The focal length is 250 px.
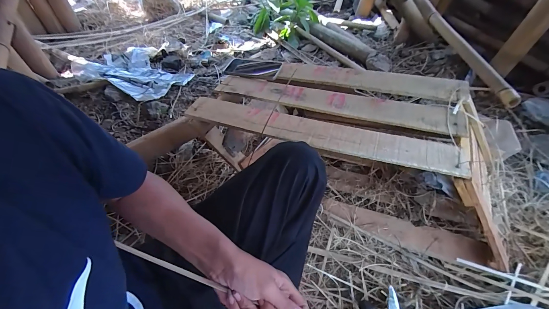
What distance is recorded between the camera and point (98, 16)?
4.717ft

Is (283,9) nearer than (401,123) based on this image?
No

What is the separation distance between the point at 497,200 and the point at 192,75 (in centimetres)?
125.6

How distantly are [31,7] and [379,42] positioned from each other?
1944 millimetres

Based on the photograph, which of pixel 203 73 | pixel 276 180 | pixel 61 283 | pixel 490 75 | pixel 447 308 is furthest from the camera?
pixel 203 73

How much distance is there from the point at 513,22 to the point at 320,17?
908 mm

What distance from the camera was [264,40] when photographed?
145.9cm

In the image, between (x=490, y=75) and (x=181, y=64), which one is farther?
(x=181, y=64)

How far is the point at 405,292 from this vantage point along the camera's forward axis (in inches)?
23.35

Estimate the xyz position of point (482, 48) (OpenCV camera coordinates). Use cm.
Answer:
(91.7, -46.5, 109.5)

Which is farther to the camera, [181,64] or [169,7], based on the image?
[169,7]

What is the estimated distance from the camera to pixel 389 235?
2.188 feet

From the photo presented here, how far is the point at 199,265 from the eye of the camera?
13.08 inches

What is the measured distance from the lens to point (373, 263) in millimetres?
635

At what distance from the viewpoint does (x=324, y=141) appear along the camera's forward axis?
51.3cm

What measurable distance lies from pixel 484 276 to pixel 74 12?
212.8 centimetres

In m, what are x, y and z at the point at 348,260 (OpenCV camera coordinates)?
(0.196, 0.278, 0.655)

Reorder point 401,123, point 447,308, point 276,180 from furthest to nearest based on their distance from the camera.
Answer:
point 447,308, point 401,123, point 276,180

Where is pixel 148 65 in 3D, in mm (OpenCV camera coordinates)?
(-659, -464, 1294)

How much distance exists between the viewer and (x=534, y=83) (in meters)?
1.046

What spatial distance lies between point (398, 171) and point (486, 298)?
0.348 metres

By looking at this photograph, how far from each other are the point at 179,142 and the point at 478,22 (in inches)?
58.59

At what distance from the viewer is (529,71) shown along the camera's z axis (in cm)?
104.7
